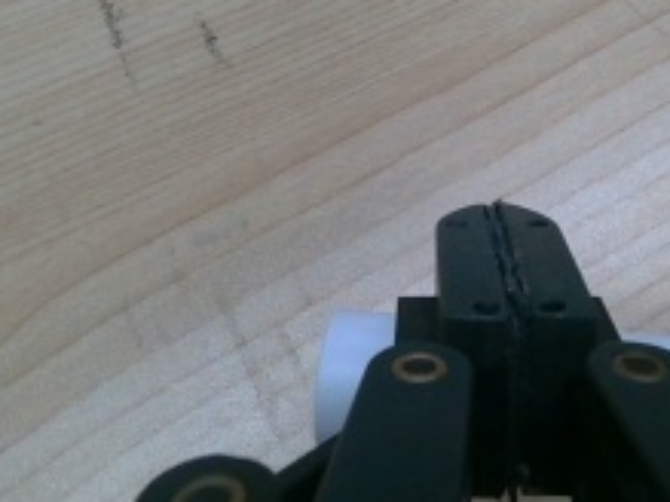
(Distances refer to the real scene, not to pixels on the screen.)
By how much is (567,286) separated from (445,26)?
98 millimetres

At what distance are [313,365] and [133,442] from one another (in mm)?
38

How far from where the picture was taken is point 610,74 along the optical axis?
147 millimetres

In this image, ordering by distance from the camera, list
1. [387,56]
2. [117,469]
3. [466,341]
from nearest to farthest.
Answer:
1. [466,341]
2. [117,469]
3. [387,56]

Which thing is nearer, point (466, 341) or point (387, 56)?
point (466, 341)

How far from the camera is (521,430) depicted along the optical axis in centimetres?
7.7

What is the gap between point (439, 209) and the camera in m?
0.143

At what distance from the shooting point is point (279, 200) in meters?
0.149

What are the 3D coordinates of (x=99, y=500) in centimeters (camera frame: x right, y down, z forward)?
(-4.4, 4.7, 13.5)

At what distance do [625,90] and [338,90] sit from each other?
0.220 feet

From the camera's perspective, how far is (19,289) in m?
0.152

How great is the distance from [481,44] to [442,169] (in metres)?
0.035

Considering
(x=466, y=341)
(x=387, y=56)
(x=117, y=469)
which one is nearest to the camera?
(x=466, y=341)

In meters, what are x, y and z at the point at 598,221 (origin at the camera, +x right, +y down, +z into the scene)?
(0.057, -0.006, 0.136)

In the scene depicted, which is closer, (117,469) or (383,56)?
(117,469)

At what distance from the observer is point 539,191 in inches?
5.54

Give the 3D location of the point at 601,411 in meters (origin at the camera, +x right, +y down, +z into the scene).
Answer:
(0.028, 0.017, 0.066)

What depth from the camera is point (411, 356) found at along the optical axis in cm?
7.4

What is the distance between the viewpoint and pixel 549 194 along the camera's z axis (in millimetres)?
140

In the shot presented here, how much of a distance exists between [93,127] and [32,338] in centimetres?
5.0

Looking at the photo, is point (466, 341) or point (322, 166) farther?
point (322, 166)

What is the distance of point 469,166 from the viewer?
14.5 centimetres
